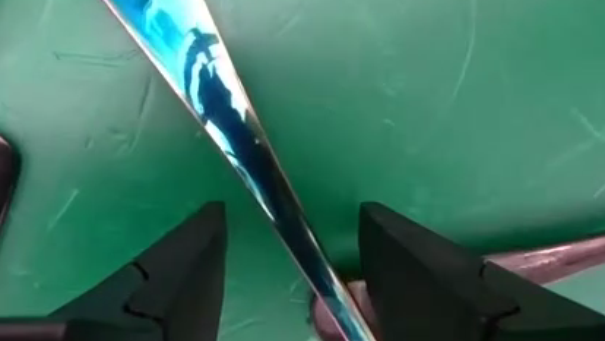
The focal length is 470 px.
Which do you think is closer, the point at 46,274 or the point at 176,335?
the point at 176,335

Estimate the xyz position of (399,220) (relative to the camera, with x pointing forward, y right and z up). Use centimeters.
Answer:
(9.8, 1.9, -1.0)

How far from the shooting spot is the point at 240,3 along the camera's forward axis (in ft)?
0.32

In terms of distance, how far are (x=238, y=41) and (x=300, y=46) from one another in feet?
0.04

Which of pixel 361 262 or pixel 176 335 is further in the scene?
pixel 361 262

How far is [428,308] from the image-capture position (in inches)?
3.00

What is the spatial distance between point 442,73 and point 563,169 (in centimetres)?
3.8

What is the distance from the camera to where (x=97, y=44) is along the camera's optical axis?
9.4cm

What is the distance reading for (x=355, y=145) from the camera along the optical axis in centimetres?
10.9

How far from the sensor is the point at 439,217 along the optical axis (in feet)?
0.38

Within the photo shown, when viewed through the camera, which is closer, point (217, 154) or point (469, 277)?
point (469, 277)

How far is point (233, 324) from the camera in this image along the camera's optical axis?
11.0cm

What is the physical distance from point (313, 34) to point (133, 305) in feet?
0.22

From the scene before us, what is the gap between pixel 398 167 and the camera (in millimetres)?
111

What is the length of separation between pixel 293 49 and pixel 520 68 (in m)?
0.05

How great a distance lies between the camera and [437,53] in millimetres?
108

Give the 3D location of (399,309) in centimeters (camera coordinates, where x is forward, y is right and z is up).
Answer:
(8.7, 1.7, -2.4)

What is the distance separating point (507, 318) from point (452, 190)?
0.179 ft

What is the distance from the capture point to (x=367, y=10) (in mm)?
104

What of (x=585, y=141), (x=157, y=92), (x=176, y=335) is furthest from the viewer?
(x=585, y=141)

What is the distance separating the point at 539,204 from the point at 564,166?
0.01 meters

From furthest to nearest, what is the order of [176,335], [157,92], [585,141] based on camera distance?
1. [585,141]
2. [157,92]
3. [176,335]

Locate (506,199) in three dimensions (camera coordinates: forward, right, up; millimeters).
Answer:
(117, 47, -7)
